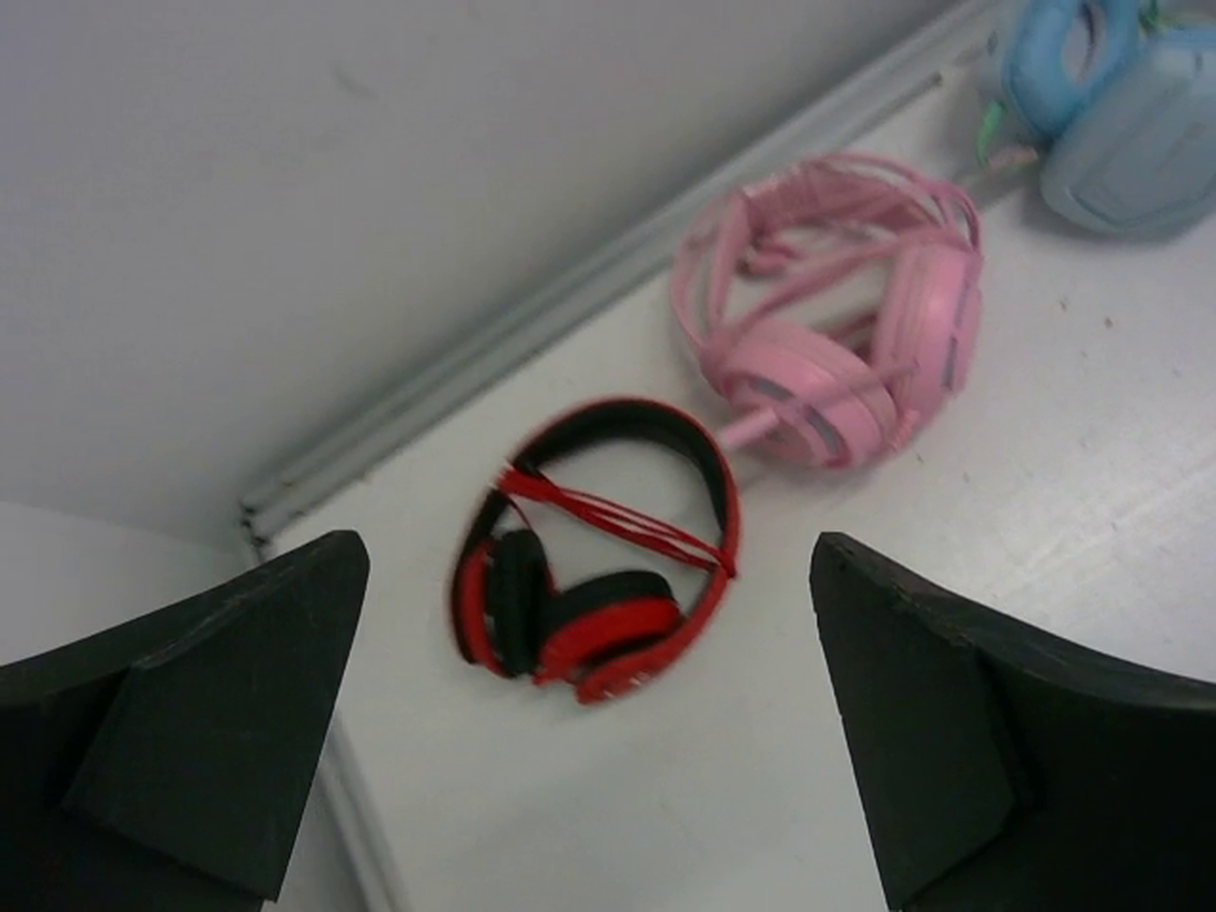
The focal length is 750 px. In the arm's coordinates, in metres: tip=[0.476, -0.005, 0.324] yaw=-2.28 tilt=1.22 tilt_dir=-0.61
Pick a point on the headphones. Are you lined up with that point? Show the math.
Headphones: at (601, 635)
Going straight down, the gripper lands at: (749, 658)
Gap right in the image ≈ -0.072 m
Gap up in the image ≈ 0.008 m
Image right, in the arm's axes = (cos(yaw), sin(yaw)) = (cos(-2.28), sin(-2.28)) = (-0.651, -0.759)
Image up, in the arm's axes = (-sin(yaw), cos(yaw)) = (0.759, -0.651)
Move = gap right × image right + gap up × image up = -0.072 × (-0.651, -0.759) + 0.008 × (0.759, -0.651) = (0.053, 0.049) m
Goal = tip + move = (0.476, -0.005) + (0.053, 0.049) = (0.529, 0.044) m
Length of the move = √(0.053² + 0.049²) = 0.072 m
Lined up (within 0.02 m)? 0.072 ≥ 0.02, so no
